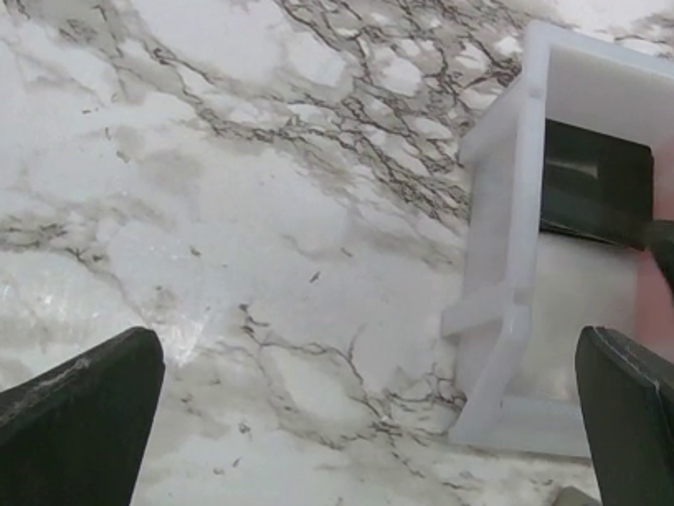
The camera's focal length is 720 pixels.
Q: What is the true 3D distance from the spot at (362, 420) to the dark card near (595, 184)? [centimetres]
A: 17.1
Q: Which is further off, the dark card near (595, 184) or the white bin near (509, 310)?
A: dark card
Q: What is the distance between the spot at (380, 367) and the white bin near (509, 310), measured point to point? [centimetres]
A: 8.5
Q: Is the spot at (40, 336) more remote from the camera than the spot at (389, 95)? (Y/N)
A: N
